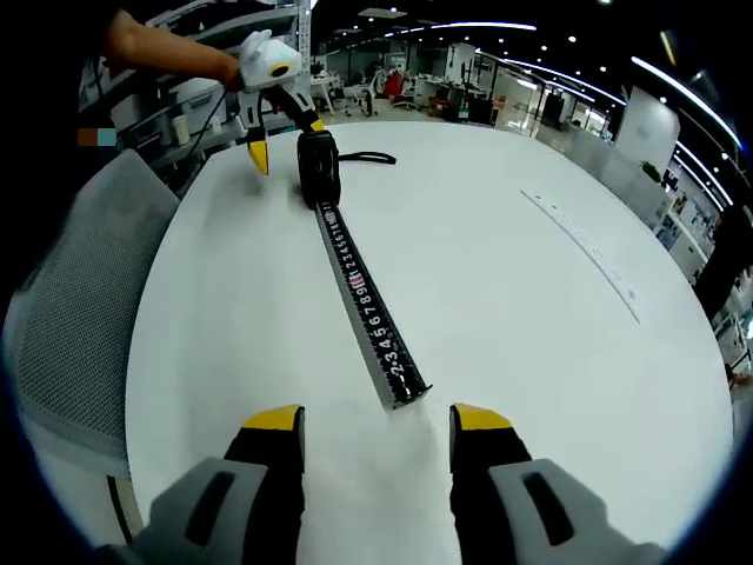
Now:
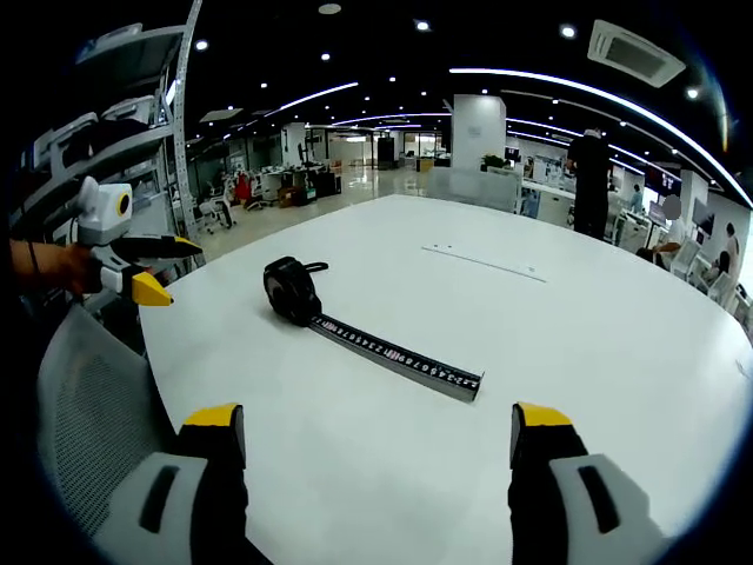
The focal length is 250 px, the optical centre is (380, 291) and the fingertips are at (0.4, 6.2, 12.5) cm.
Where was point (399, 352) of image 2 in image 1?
[365, 282]
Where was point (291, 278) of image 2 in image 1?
[323, 150]
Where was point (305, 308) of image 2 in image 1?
[318, 188]
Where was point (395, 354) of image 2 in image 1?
[359, 282]
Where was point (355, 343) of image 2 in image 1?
[335, 246]
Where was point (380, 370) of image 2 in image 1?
[333, 290]
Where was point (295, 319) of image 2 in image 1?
[308, 197]
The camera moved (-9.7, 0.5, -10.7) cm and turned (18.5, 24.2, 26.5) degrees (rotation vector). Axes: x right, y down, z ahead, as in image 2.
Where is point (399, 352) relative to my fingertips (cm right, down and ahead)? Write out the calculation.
Match in image 1: (365, 282)
Lens distortion: small
Corrected for the turn = (365, 282) rotated by (-18.5, -24.2, -26.5) degrees = (267, 404)
Shift in x = 267 - 399 = -132 px
Pixels from centre = 267 - 380 = -113 px
Depth = (focal length * move right - pixels from centre * move ahead) / shift = (250 * (-9.7) - (-113) * (-10.7)) / (-132) = (-2425 - 1209.1) / (-132) = -3634.1 / (-132) = 27.5 cm
Right of the camera ≈ 2.1 cm
Down from the camera ≈ 6.9 cm
Offset = (right, down, depth) - fingertips = (2.1, 6.9, 27.5) - (0.4, 6.2, 12.5) = (1.7, 0.7, 15.0) cm
Between the fingers? no
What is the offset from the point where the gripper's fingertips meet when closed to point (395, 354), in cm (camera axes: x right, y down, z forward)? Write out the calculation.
Match in image 1: (359, 282)
Lens distortion: small
Corrected for the turn = (359, 282) rotated by (-18.5, -24.2, -26.5) degrees = (259, 408)
Shift in x = 259 - 395 = -136 px
Pixels from centre = 259 - 380 = -121 px
Depth = (focal length * move right - pixels from centre * move ahead) / shift = (250 * (-9.7) - (-121) * (-10.7)) / (-136) = (-2425 - 1294.7) / (-136) = -3719.7 / (-136) = 27.4 cm
Right of the camera ≈ 1.7 cm
Down from the camera ≈ 7.2 cm
Offset = (right, down, depth) - fingertips = (1.7, 7.2, 27.4) - (0.4, 6.2, 12.5) = (1.3, 1.0, 14.9) cm
Between the fingers? no
